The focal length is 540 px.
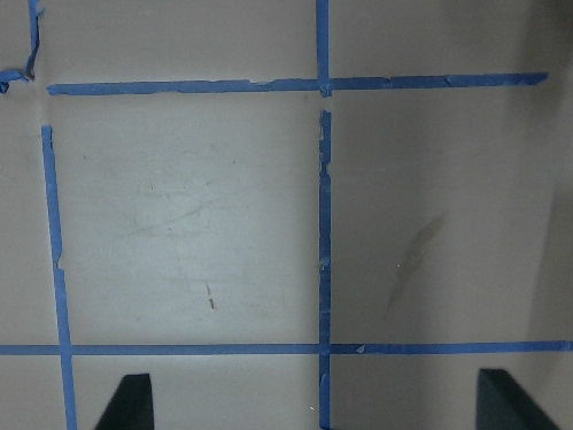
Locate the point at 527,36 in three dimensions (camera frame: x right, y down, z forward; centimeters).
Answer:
(19.6, -14.5, 43.5)

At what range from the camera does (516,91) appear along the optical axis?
0.446m

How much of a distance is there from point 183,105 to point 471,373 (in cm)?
35.9

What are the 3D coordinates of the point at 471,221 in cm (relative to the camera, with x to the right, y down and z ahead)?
(16.2, 0.5, 47.5)

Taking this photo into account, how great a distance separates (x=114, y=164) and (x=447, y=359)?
1.151ft

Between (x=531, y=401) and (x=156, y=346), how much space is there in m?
0.429

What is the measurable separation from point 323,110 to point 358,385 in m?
0.260

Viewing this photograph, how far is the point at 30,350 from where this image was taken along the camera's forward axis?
1.666 ft

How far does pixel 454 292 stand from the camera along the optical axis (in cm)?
49.2

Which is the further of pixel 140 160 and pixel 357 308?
pixel 357 308

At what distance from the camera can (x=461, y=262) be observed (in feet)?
1.590

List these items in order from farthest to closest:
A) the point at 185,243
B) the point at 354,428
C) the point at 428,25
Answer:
the point at 354,428
the point at 185,243
the point at 428,25

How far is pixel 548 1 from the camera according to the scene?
1.403ft

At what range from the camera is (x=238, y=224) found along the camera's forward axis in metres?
0.477

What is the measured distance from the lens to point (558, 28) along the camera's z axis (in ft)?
1.420

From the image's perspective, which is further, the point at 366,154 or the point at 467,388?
the point at 467,388

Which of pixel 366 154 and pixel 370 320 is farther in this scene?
pixel 370 320

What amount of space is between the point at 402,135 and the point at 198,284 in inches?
8.84

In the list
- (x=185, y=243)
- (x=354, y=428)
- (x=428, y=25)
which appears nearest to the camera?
(x=428, y=25)

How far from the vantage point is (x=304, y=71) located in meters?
0.443

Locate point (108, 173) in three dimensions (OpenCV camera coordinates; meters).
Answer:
(-0.156, -0.037, 0.465)

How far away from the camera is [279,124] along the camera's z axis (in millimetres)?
454

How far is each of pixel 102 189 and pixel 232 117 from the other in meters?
0.131
